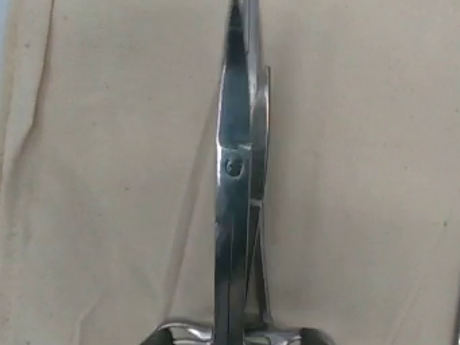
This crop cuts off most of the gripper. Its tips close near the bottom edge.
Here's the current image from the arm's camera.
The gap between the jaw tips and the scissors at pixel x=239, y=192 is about 1.9 in.
